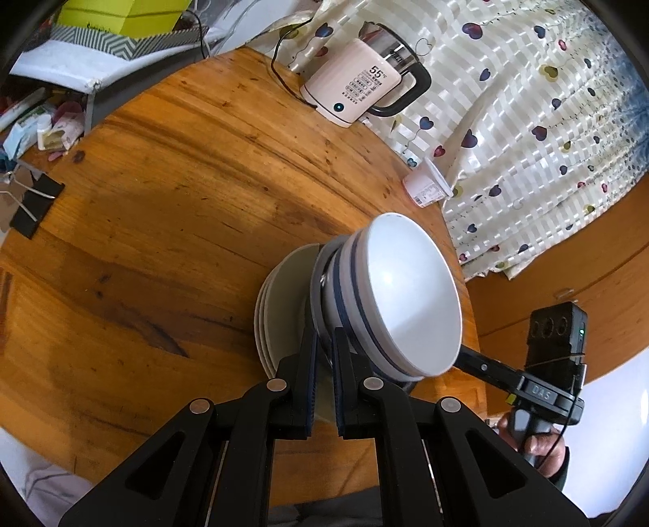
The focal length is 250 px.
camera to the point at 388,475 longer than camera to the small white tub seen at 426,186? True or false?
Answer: False.
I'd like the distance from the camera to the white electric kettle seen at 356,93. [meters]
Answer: Its depth is about 0.393 m.
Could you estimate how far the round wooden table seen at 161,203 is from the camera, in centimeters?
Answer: Maybe 15.9 cm.
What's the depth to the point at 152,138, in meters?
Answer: Roughly 0.168 m from the viewpoint.
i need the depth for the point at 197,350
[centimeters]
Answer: Around 14.0 cm.
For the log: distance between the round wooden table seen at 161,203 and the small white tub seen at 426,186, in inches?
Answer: roughly 20.8 in
